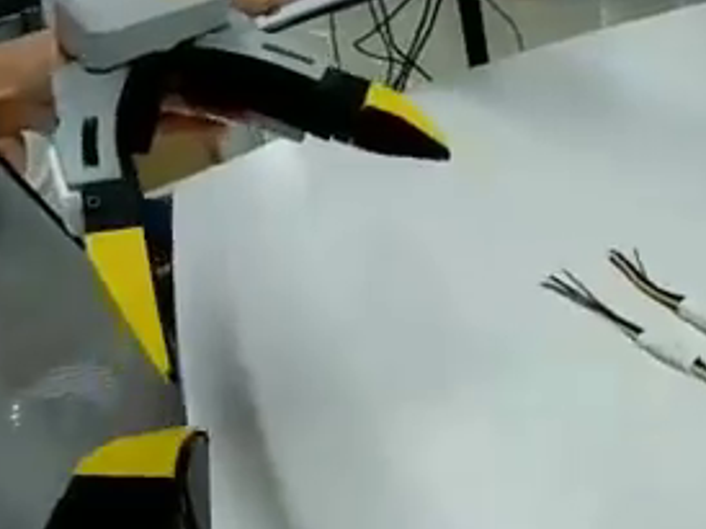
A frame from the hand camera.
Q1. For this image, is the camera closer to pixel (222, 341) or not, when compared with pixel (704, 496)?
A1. No

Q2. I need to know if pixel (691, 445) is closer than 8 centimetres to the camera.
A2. No

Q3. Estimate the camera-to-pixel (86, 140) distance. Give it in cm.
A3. 20.4 centimetres

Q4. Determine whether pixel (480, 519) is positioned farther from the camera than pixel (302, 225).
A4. No

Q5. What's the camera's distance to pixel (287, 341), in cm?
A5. 34.0 centimetres

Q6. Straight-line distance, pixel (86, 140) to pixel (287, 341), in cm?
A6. 18.1 centimetres

